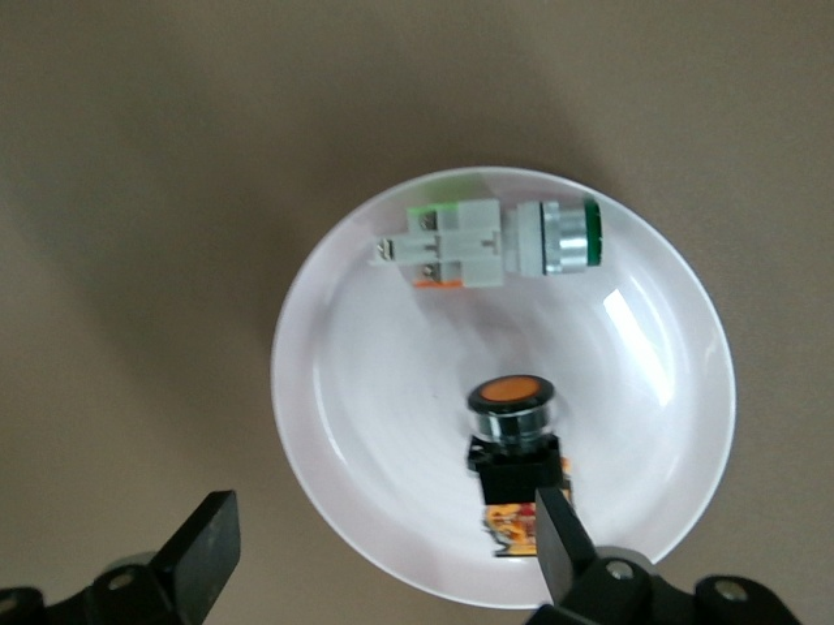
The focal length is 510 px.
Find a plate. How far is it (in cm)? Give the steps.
Pixel: (381, 357)
Edge pixels: (289, 459), (712, 306)
Apparent size = √((712 - 289)² + (459 - 306)²) = 450 px
Physical size ≈ 18.4 cm
Distance = focal length · physical size / apparent size = 510 · 18.4 / 450 = 20.9 cm
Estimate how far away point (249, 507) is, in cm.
26.2
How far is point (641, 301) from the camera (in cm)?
19.5
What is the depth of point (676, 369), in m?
0.196
